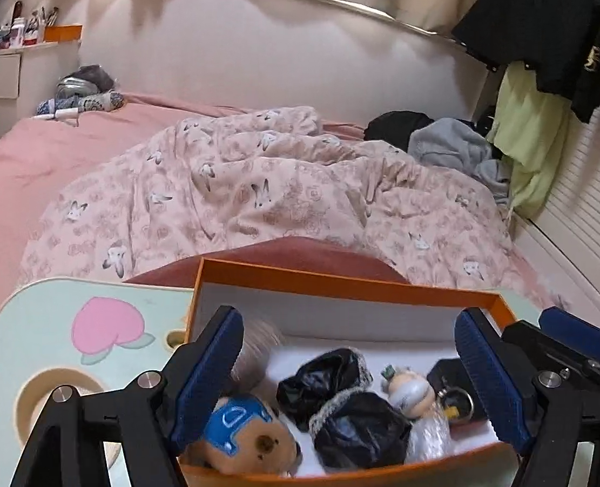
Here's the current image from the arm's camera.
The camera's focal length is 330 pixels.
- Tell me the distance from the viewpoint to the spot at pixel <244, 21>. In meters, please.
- That's 1.081 m.
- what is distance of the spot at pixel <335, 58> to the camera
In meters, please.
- Close to 1.178 m.
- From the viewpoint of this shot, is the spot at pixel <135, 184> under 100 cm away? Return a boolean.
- True
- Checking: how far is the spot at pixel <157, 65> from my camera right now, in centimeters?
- Around 116.3 cm.
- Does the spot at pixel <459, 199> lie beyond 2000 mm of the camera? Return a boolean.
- False
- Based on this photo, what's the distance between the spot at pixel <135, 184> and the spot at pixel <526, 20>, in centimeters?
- roughly 117.4 cm
